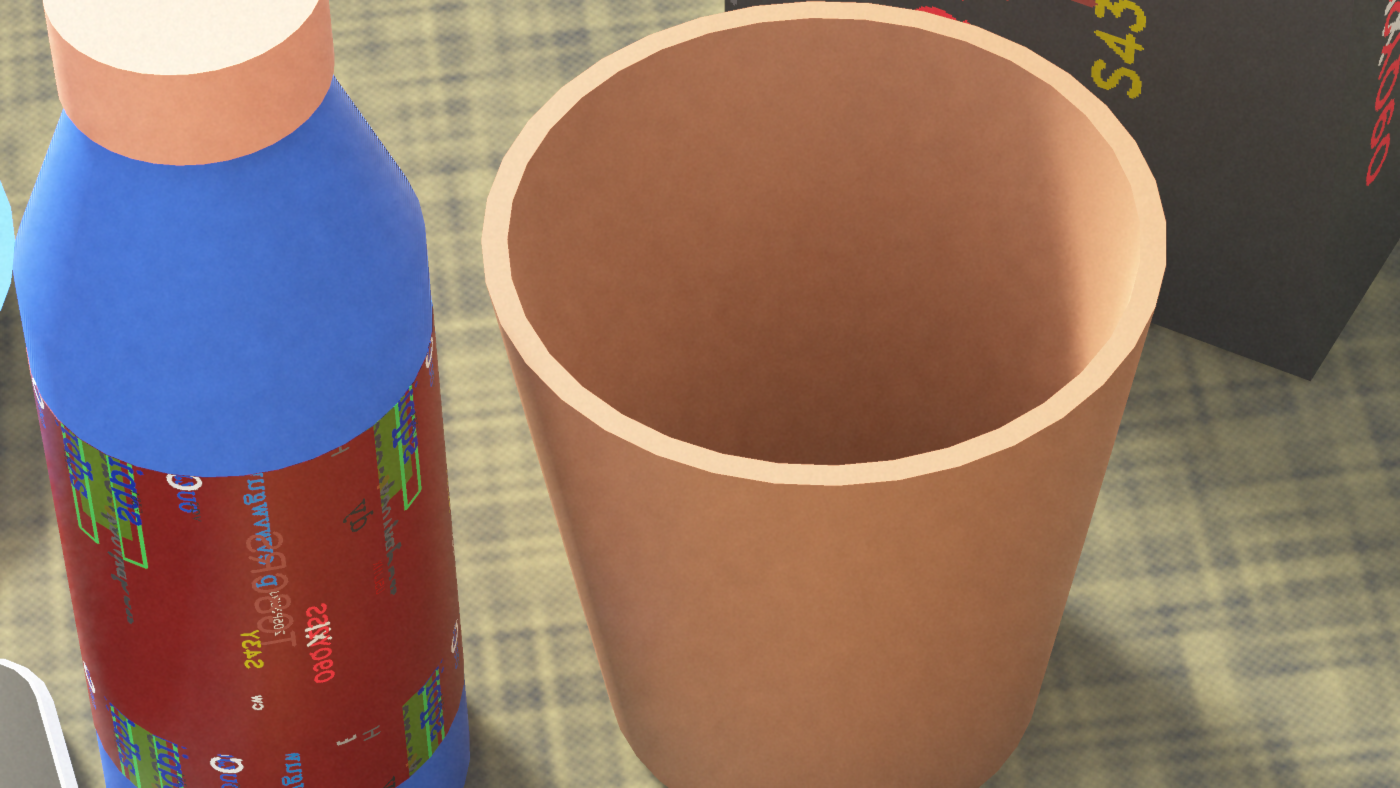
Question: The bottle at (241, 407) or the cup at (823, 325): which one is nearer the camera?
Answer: the bottle

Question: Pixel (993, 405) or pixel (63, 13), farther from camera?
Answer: pixel (993, 405)

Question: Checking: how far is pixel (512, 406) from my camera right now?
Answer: 62.5 cm

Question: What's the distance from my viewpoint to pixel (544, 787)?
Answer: 58.0 cm

